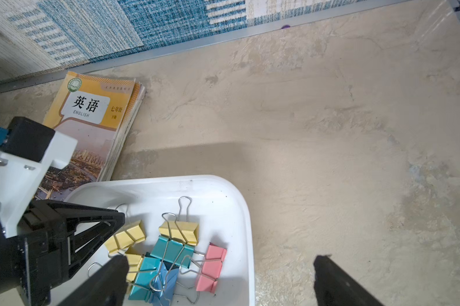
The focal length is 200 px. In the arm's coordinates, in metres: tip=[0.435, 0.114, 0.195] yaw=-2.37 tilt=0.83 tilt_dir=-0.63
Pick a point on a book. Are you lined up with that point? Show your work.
Book: at (94, 106)
Going straight down, the gripper lands at: (245, 247)
Offset right in the image ≈ -0.263 m
Offset up in the image ≈ 0.218 m
Image right, in the arm's axes = (cos(yaw), sin(yaw)) = (cos(-2.37), sin(-2.37)) = (-0.717, -0.697)
Image up, in the arm's axes = (-sin(yaw), cos(yaw)) = (0.697, -0.717)
Move = offset right × image right + offset up × image up = -0.263 × (-0.717, -0.697) + 0.218 × (0.697, -0.717) = (0.341, 0.027) m
Goal = tip + move = (0.435, 0.114) + (0.341, 0.027) = (0.776, 0.141) m
Length of the move = √(0.341² + 0.027²) = 0.342 m
Lined up (within 0.02 m)? 0.342 ≥ 0.02, so no
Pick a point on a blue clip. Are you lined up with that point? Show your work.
Blue clip: at (176, 251)
Going straight down, the gripper lands at: (245, 247)
Offset right in the image ≈ -0.090 m
Offset up in the image ≈ -0.005 m
Image right, in the arm's axes = (cos(yaw), sin(yaw)) = (cos(-2.37), sin(-2.37)) = (-0.717, -0.697)
Image up, in the arm's axes = (-sin(yaw), cos(yaw)) = (0.697, -0.717)
Move = offset right × image right + offset up × image up = -0.090 × (-0.717, -0.697) + (-0.005) × (0.697, -0.717) = (0.061, 0.066) m
Goal = tip + move = (0.435, 0.114) + (0.061, 0.066) = (0.496, 0.180) m
Length of the move = √(0.061² + 0.066²) = 0.090 m
Lined up (within 0.02 m)? 0.090 ≥ 0.02, so no
